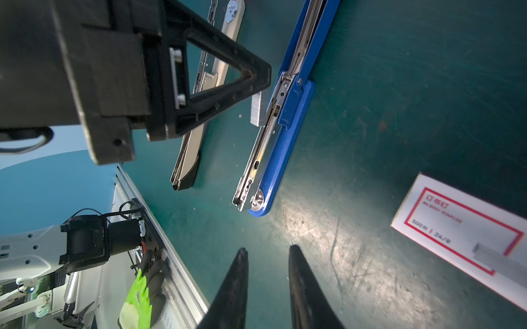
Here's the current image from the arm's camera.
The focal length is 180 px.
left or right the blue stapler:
right
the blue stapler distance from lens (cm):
17.2
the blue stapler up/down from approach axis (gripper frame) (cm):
up by 4.5
